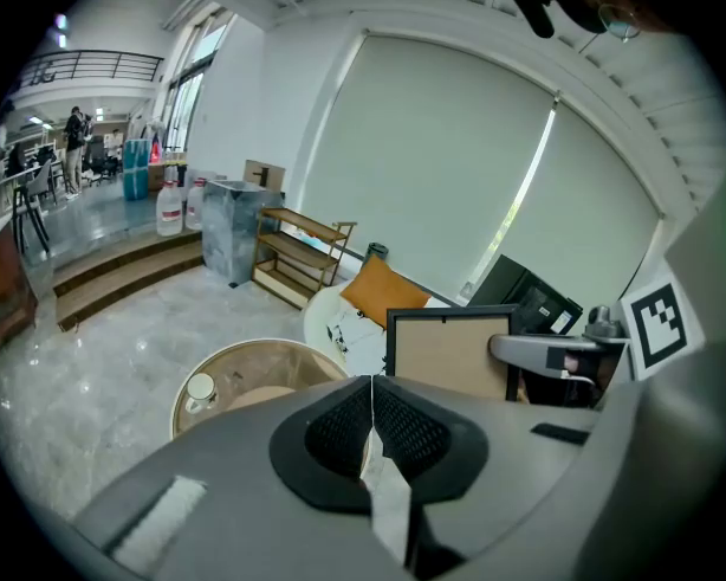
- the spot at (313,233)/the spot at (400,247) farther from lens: The spot at (400,247)
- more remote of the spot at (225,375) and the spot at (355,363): The spot at (355,363)
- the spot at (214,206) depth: 108.7 cm
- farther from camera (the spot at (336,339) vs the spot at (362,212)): The spot at (362,212)
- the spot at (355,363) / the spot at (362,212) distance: 121.7 cm
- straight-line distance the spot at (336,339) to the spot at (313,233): 70.5 cm
